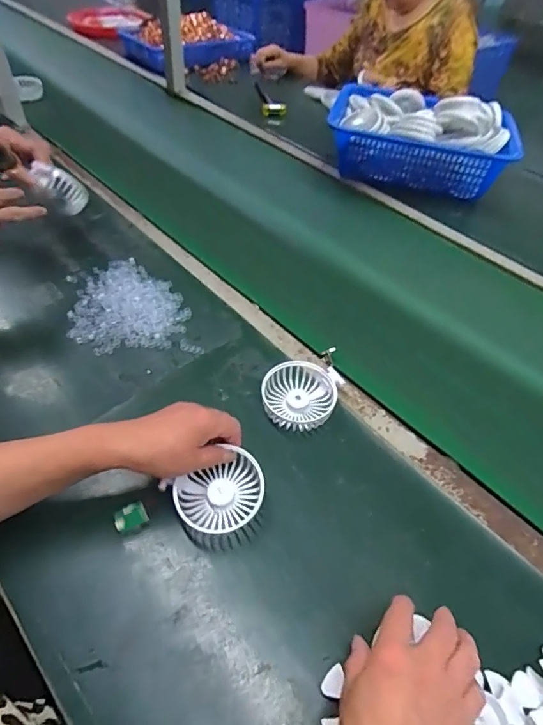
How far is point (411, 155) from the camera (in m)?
0.924
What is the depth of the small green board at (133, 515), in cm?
46.6
